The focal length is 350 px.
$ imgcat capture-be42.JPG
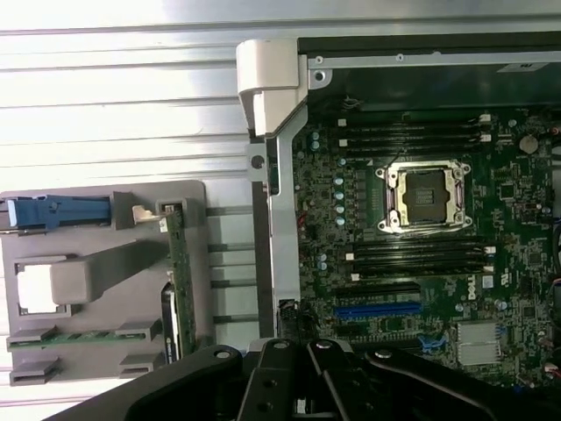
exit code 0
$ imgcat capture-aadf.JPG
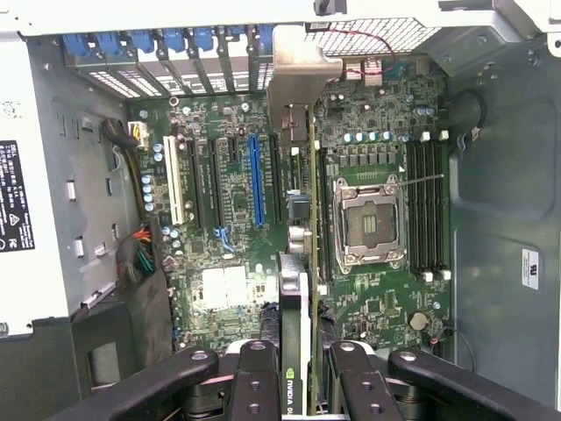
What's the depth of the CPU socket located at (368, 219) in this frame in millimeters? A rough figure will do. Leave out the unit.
366
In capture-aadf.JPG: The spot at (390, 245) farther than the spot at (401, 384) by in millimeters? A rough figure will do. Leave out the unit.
275
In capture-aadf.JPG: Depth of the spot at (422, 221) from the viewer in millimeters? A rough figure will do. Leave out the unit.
372
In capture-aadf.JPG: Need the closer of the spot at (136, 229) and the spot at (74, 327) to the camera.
spot at (74, 327)
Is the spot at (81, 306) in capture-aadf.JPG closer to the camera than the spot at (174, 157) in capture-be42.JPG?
Yes.
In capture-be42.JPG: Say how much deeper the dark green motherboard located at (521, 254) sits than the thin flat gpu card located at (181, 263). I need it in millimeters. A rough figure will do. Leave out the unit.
54
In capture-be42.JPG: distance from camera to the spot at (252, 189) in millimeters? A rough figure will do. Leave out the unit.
377
